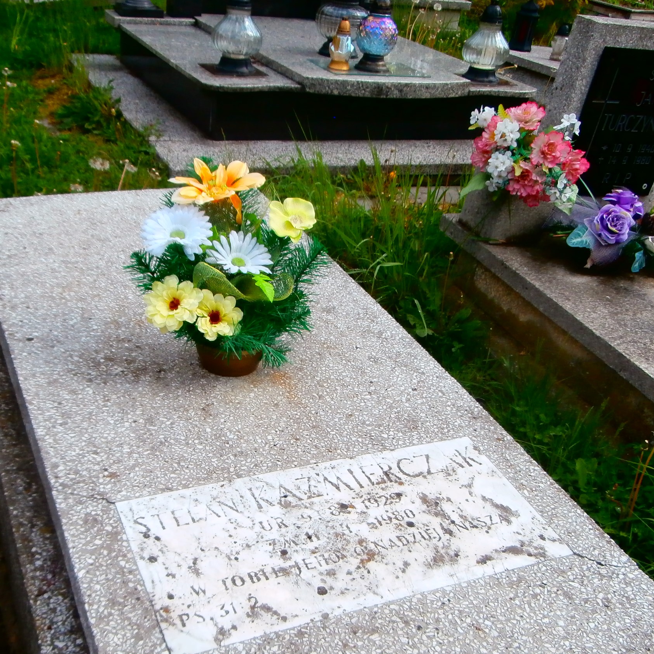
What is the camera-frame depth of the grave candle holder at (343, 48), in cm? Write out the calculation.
Edge pixels: (345, 17), (340, 72)
Real size across the view ≈ 23.1 cm
Size in pixels = sqrt((345 - 340)^2 + (72 - 17)^2) = 55 px
Focal length ≈ 810 px
Distance = focal length * real size / size in pixels = 810 * 23.1 / 55 = 340.2 cm
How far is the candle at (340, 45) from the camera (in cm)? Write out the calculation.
Edge pixels: (345, 17), (340, 72)
Real size across the view ≈ 23.0 cm
Size in pixels = sqrt((345 - 340)^2 + (72 - 17)^2) = 55 px
Distance = focal length * real size / size in pixels = 810 * 23.0 / 55 = 338.7 cm
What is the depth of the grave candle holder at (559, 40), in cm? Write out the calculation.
Edge pixels: (565, 24), (552, 60)
Real size across the view ≈ 21.7 cm
Size in pixels = sqrt((565 - 552)^2 + (60 - 24)^2) = 38 px
Distance = focal length * real size / size in pixels = 810 * 21.7 / 38 = 462.6 cm
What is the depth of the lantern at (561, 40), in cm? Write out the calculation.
Edge pixels: (565, 24), (552, 60)
Real size across the view ≈ 21.8 cm
Size in pixels = sqrt((565 - 552)^2 + (60 - 24)^2) = 38 px
Distance = focal length * real size / size in pixels = 810 * 21.8 / 38 = 464.7 cm
